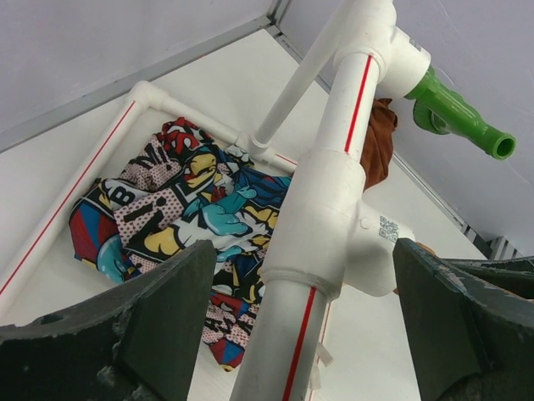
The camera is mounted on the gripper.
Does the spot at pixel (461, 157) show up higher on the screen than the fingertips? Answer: yes
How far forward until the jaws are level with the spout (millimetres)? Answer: around 137 millimetres
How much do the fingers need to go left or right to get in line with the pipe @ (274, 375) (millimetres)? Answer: 9 millimetres to the left
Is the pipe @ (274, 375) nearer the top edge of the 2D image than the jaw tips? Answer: no
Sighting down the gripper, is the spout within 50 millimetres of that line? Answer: no
